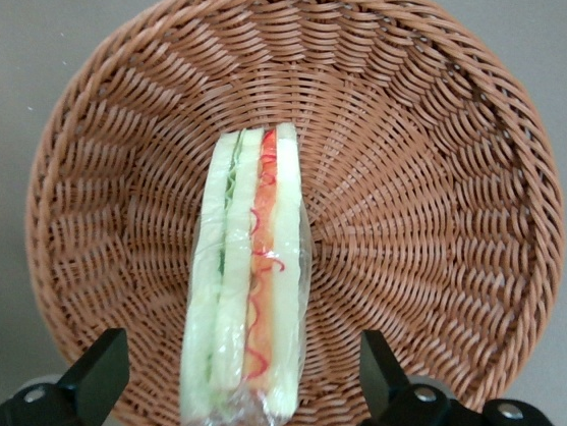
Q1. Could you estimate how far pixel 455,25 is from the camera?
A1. The camera sees pixel 455,25 at a depth of 191 millimeters.

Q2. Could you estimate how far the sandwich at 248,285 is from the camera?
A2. The camera sees the sandwich at 248,285 at a depth of 170 millimeters.

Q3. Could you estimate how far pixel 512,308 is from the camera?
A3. The camera sees pixel 512,308 at a depth of 223 millimeters.

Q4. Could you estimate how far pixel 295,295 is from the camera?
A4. The camera sees pixel 295,295 at a depth of 172 millimeters.

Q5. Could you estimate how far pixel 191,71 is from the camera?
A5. The camera sees pixel 191,71 at a depth of 228 millimeters.

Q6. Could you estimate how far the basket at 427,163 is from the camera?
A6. The camera sees the basket at 427,163 at a depth of 245 millimeters.

